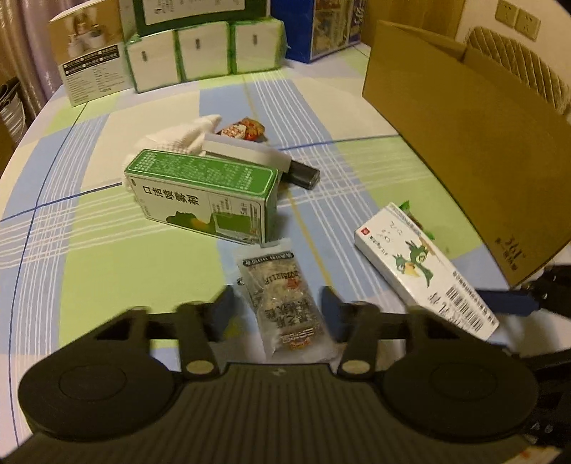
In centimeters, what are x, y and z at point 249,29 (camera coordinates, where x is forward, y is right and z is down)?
(32.9, -4.5, -30.3)

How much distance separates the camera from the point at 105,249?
0.635ft

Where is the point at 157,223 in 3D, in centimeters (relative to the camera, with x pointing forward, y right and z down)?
(21.3, -10.4, -0.3)

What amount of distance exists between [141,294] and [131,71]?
0.35 metres

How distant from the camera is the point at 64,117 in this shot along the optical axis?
1.065 ft

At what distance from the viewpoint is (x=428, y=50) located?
0.20 metres

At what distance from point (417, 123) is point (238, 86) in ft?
0.85

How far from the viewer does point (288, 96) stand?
0.34 m

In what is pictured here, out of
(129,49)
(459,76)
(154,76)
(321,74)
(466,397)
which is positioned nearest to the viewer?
(466,397)

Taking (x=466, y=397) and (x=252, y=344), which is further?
(x=252, y=344)

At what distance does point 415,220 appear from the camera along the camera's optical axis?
0.21 meters

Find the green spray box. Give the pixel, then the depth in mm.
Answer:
(206, 200), 174 mm

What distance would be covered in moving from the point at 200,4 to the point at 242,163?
0.31m

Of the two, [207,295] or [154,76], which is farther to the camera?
[154,76]

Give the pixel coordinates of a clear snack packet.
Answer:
(281, 296)

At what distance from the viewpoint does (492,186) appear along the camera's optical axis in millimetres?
186

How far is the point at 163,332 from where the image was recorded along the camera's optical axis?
8.7 centimetres

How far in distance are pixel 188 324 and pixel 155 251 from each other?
0.13 m

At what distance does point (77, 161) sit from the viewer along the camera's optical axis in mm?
260
